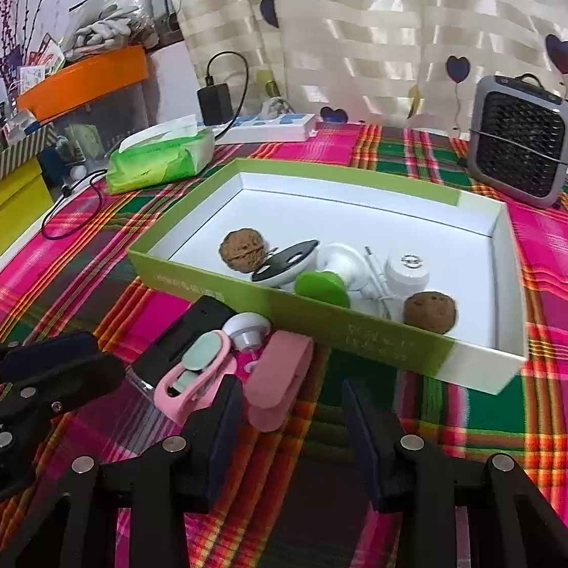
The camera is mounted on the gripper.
> Suppose this picture is shown in a mirrored, selfie-style preview. Does the grey mini heater appear on the right or left side of the green tissue pack?
Left.
> If a fog effect that thickens with distance were added to this image, which of the green tissue pack or the grey mini heater would look more washed out?
The green tissue pack.
> Which of the grey mini heater or the white cap at (405, 270) would a right-to-left scan of the image pass over first?
The grey mini heater.
> Would the green tissue pack be in the half of this photo touching the neighbouring image if the neighbour went on the left?
Yes.
> Which of the grey mini heater or the green tissue pack could the wrist camera touch with a longer straight move?
The green tissue pack.
